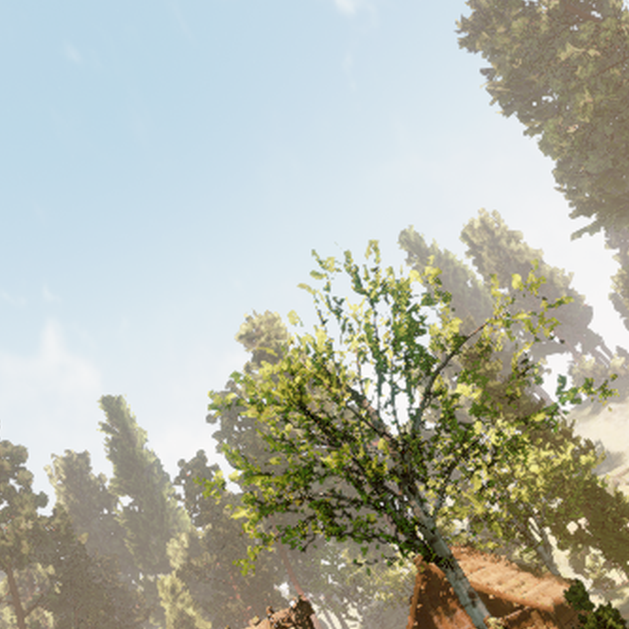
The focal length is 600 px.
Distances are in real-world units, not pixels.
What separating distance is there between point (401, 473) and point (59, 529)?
6430 centimetres

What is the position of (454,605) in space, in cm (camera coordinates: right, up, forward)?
(711, -1568, 3241)

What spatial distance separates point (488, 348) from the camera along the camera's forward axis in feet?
74.8

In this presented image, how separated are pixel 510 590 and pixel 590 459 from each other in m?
13.8

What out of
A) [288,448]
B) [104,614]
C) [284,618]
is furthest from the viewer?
[104,614]

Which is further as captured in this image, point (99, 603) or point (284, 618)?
point (99, 603)

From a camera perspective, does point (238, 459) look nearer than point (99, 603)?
Yes

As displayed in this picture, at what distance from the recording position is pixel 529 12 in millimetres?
81885

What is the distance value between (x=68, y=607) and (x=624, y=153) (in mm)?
85200

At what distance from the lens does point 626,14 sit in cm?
6916

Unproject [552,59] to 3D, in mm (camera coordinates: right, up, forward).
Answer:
(25875, 28302, 78591)

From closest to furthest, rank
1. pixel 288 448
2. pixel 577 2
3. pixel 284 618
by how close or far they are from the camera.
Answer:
pixel 288 448
pixel 284 618
pixel 577 2

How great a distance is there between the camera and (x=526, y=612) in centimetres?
3049

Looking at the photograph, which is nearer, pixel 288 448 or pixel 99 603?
pixel 288 448

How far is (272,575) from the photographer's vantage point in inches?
2987

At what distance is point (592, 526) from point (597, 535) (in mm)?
760

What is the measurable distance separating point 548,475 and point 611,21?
4683 cm

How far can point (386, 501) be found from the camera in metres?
21.0

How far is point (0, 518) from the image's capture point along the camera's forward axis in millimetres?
69627

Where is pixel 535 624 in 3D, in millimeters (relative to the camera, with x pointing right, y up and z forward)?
(10377, -15272, 30206)

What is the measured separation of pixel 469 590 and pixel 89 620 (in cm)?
6282

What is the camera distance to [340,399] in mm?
20845

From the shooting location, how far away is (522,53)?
8508 cm
